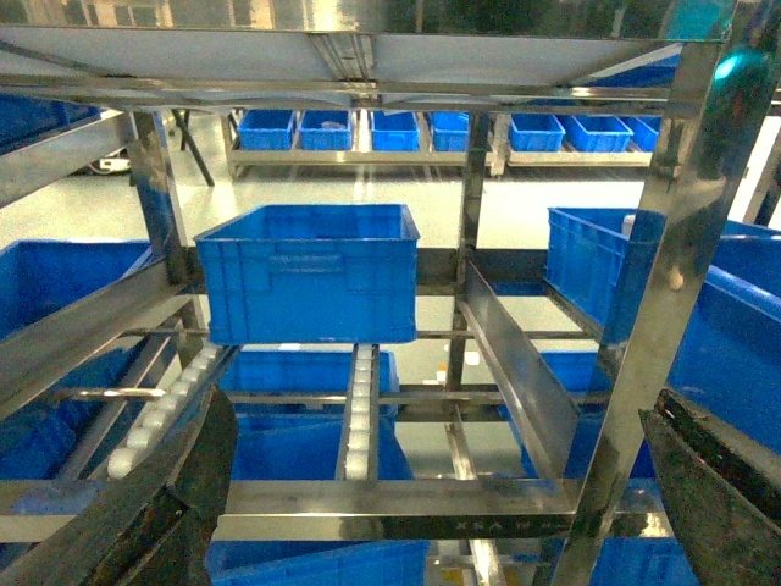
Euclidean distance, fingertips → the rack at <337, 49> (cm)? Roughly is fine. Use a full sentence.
The straight-line distance between the gripper tips and the rack at <337, 49> is 30 centimeters.
